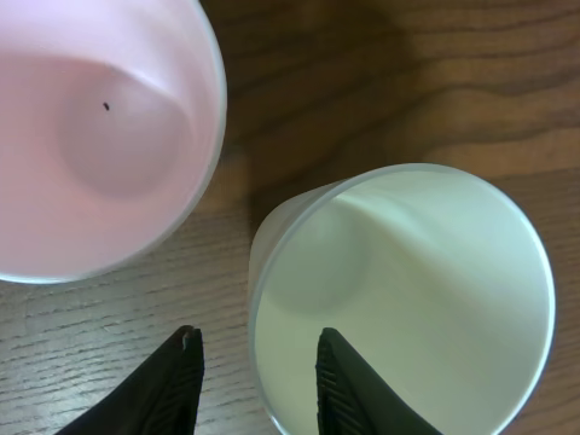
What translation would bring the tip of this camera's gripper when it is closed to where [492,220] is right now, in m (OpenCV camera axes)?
(0.061, -0.034, 0.013)

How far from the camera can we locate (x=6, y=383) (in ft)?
0.509

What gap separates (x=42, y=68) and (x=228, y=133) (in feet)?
0.246

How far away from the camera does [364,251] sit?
7.19 inches

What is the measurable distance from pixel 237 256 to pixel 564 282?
0.538ft

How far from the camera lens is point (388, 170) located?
0.305 feet

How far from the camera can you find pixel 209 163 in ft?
0.272

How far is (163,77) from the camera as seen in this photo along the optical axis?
0.150 m

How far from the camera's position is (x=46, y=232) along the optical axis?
9.3cm

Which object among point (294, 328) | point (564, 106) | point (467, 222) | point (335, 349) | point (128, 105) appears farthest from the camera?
point (564, 106)

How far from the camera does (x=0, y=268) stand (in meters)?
0.075

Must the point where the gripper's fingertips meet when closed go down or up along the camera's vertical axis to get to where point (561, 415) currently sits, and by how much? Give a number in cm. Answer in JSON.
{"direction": "down", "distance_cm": 6.7}

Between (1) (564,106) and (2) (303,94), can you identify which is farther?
(1) (564,106)

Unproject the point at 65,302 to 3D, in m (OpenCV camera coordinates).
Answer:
(-0.095, 0.036, 0.157)

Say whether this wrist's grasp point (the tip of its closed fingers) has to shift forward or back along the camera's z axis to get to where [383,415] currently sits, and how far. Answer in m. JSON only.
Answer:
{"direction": "back", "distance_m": 0.032}

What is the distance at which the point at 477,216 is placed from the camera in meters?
0.111

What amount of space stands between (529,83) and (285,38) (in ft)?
0.386

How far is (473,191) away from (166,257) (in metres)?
0.119

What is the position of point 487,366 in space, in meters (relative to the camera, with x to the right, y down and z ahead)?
(0.054, 0.041, 0.112)

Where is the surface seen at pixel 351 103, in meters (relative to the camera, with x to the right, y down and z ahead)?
(0.026, -0.050, 0.175)

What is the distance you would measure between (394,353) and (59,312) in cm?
13.5

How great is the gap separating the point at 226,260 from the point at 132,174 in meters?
0.054

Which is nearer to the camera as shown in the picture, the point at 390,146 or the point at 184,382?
the point at 184,382

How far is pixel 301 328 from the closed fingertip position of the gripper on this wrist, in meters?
0.086

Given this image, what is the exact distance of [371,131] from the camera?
0.178 metres

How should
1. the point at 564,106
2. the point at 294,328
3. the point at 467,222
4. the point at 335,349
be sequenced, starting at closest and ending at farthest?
the point at 335,349
the point at 467,222
the point at 294,328
the point at 564,106

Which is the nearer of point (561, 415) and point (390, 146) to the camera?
point (390, 146)
